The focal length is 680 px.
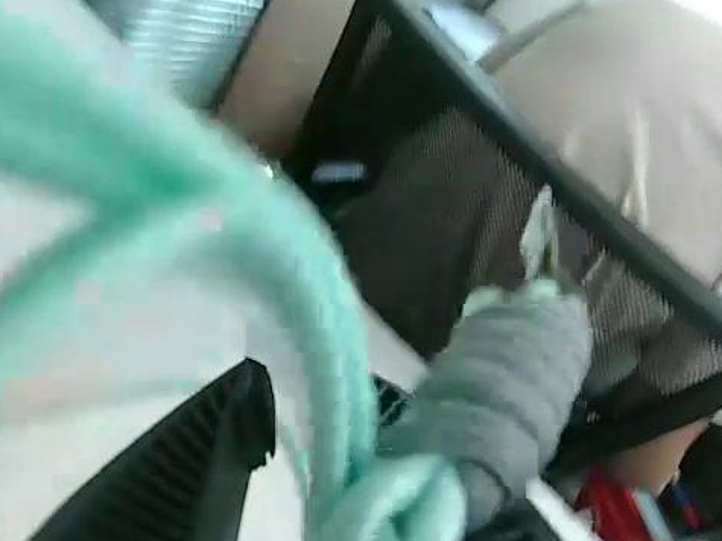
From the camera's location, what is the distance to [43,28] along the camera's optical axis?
1.580 feet

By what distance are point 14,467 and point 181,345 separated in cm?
11.5

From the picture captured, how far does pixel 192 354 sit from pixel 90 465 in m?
0.091

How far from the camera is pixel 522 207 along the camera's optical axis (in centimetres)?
55.4

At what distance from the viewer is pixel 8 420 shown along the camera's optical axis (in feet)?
0.944

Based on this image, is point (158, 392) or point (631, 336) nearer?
point (158, 392)

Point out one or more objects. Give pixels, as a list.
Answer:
- toggle (502, 373)

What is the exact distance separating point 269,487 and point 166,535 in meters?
0.275

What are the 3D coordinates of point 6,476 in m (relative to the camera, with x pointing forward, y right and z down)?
(0.272, -0.143, 0.083)

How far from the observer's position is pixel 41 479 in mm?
280

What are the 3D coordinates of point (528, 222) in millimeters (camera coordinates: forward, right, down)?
(555, 134, -38)

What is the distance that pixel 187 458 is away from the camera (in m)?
0.103

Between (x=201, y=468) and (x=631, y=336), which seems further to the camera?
(x=631, y=336)

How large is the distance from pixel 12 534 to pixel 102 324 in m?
0.119

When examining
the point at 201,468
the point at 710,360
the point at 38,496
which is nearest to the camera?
the point at 201,468

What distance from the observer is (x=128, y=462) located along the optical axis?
99 mm

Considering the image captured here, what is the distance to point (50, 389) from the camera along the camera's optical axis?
30.9 centimetres

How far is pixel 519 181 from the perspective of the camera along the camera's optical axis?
0.545 m
